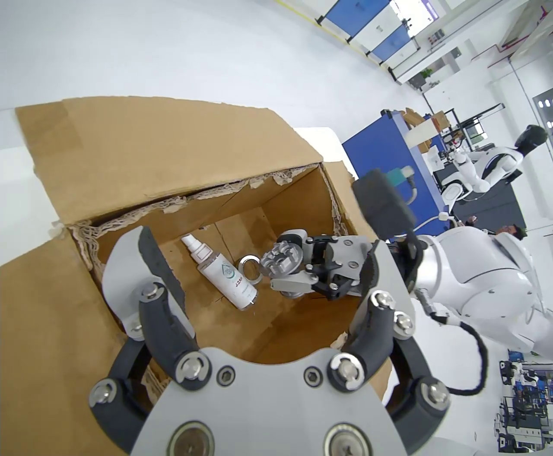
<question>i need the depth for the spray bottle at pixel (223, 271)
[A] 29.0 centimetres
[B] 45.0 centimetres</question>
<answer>A</answer>
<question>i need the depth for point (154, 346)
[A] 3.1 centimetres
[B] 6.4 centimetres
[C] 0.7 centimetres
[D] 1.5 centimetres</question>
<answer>B</answer>
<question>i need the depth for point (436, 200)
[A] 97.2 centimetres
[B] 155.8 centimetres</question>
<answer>A</answer>
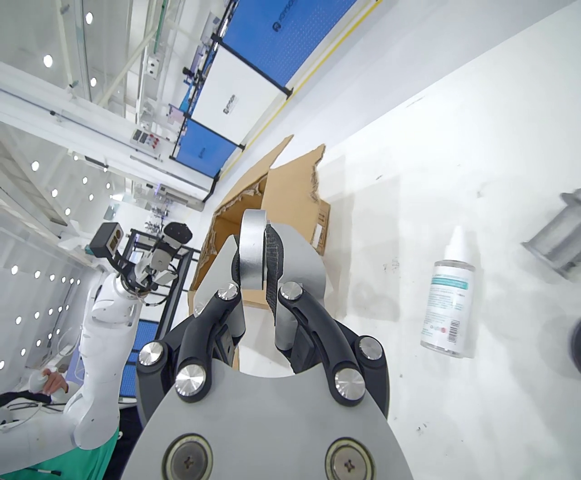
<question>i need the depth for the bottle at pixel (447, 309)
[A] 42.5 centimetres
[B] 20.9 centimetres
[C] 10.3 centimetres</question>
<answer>B</answer>
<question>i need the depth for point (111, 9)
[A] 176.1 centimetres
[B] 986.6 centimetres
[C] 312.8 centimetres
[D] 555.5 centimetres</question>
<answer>C</answer>
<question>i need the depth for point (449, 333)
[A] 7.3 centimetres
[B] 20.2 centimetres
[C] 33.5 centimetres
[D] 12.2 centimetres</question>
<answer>B</answer>
